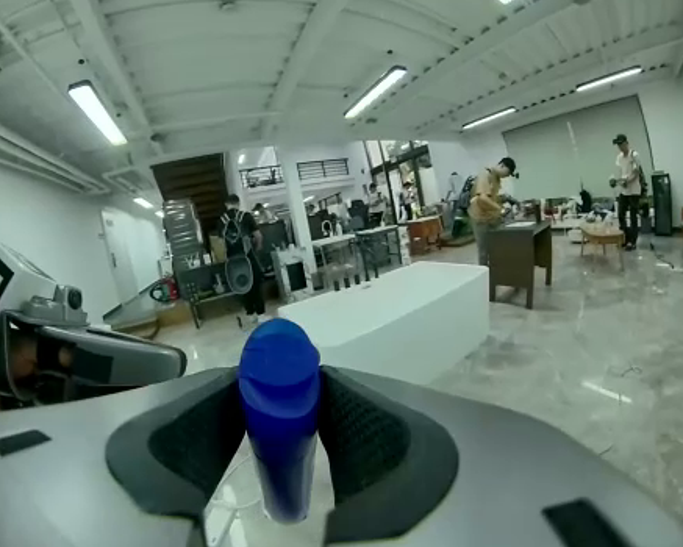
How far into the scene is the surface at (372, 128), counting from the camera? 4.64 meters
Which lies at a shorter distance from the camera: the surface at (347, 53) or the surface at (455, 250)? The surface at (347, 53)
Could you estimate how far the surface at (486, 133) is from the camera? 4.46 meters
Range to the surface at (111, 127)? 1.37 meters
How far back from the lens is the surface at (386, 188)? 5.34 meters
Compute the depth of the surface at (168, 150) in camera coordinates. 2.80 meters
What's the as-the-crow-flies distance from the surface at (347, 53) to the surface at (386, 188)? 3.41 meters
